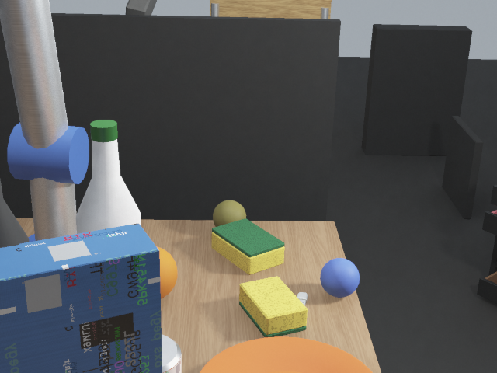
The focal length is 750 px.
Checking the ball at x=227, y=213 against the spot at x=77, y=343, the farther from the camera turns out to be the ball at x=227, y=213.
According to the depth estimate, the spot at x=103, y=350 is 0.625m from the camera.
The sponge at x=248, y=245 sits 1.150m from the camera.
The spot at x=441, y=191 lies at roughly 3.213m from the camera.
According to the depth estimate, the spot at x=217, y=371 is 0.897m from the camera.
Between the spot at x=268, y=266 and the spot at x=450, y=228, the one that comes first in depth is the spot at x=268, y=266.
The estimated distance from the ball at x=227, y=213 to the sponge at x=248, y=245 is 0.101m.
